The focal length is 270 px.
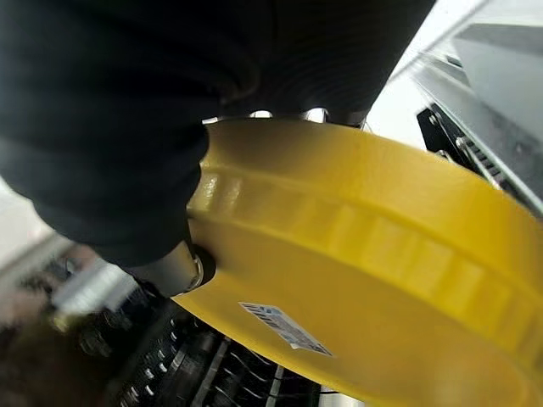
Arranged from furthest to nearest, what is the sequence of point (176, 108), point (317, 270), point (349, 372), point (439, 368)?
point (349, 372) → point (439, 368) → point (317, 270) → point (176, 108)

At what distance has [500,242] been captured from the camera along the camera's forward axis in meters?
0.059

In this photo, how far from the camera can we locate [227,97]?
0.067m

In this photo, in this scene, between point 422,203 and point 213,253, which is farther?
point 213,253

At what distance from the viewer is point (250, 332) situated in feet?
0.633

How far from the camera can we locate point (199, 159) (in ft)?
0.221

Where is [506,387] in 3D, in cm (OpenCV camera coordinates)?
(8.8, 6.0, 9.3)

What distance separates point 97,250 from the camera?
72mm

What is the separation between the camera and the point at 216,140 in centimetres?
8.9

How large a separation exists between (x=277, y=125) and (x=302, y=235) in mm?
36

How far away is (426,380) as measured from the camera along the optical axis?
125mm

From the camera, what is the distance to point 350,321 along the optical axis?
106mm

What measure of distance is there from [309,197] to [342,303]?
4.8cm

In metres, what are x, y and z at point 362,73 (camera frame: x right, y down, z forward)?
(0.029, -0.041, 0.076)

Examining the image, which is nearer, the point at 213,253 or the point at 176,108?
the point at 176,108

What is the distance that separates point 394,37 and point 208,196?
2.53 inches

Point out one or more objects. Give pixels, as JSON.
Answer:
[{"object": "plate", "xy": [364, 246]}]

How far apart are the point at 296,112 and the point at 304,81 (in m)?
0.015
